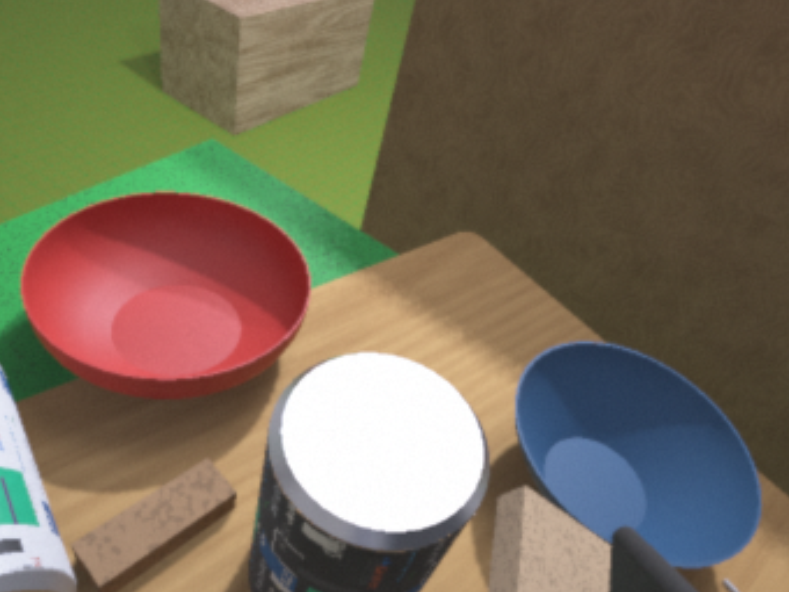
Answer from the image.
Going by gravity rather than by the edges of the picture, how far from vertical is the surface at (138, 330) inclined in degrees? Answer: 90 deg
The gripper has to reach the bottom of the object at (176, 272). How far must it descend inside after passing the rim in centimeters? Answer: 4.2cm
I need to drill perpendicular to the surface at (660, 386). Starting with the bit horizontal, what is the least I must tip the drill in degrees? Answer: 28 deg
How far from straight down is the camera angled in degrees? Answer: 48 deg
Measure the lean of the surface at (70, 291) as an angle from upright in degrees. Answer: 49 deg
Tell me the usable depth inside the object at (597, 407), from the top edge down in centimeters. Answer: 4.6cm
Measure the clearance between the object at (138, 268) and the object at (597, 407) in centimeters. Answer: 11.5cm
